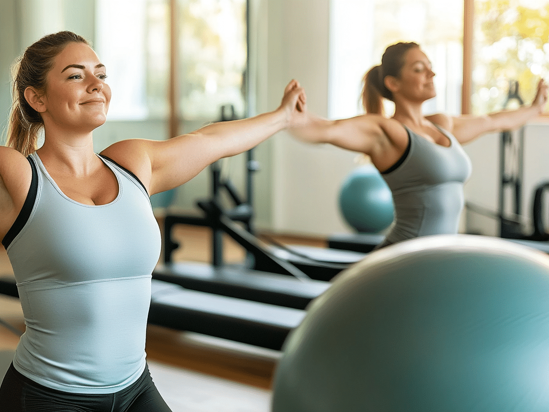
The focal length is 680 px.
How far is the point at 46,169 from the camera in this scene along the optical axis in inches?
51.5

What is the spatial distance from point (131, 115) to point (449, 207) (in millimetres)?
5595

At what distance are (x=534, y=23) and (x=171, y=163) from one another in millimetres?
4866

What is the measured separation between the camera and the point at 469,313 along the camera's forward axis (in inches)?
35.6

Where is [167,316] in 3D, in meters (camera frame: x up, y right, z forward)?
(-0.55, -0.54, 3.39)

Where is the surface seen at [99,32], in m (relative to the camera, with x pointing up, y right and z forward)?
(1.65, -1.67, 6.36)

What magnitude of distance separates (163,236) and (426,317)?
4.83 metres

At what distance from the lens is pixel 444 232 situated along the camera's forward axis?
235 cm

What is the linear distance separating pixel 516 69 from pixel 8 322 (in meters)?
4.36

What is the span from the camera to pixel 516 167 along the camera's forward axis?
561 cm

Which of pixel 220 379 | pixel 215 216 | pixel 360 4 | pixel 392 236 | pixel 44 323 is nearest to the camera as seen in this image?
pixel 44 323

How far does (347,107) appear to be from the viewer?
6.50 metres

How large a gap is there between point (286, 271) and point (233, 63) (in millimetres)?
3767

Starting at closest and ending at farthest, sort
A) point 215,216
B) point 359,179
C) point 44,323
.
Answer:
point 44,323
point 215,216
point 359,179

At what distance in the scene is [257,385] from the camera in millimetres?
2855

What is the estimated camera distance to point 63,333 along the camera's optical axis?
128cm

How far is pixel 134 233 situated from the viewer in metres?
1.32

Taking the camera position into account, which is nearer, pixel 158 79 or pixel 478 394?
pixel 478 394

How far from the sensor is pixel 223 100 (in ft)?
24.1

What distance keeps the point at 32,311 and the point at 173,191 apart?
249 inches

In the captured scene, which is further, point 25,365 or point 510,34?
point 510,34

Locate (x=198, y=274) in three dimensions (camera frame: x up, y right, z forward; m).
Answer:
(-0.40, -0.45, 3.99)

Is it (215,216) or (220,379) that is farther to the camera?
(215,216)
